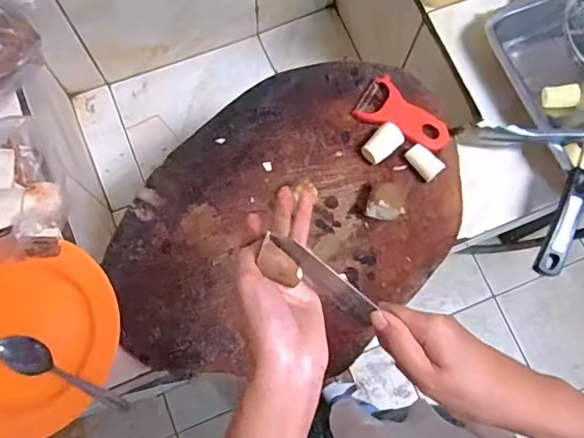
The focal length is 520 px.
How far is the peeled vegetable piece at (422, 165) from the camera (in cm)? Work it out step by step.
Opposite edges: (411, 147), (437, 175)
Real size ≈ 4.4 cm
Size in pixels = √((437 − 411)² + (175 − 147)²) = 38 px
Distance from the camera = focal length × real size / size in pixels = 520 × 4.4 / 38 = 60.2 cm
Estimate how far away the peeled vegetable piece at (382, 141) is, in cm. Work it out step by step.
Opposite edges: (365, 158), (399, 128)
Real size ≈ 5.3 cm
Size in pixels = √((399 − 365)² + (158 − 128)²) = 45 px
Distance from the camera = focal length × real size / size in pixels = 520 × 5.3 / 45 = 61.2 cm
